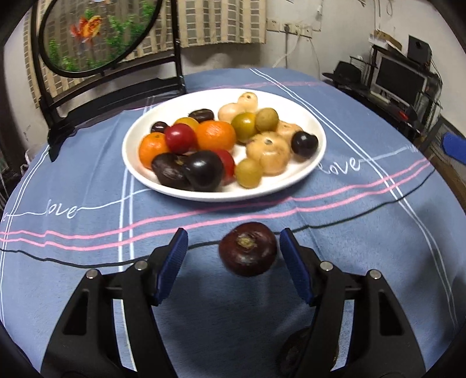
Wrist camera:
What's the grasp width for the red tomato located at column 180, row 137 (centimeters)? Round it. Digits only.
3

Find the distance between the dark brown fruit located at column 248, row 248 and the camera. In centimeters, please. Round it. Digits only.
12

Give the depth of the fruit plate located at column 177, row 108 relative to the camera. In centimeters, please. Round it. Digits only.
27

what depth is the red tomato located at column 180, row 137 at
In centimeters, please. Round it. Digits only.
16

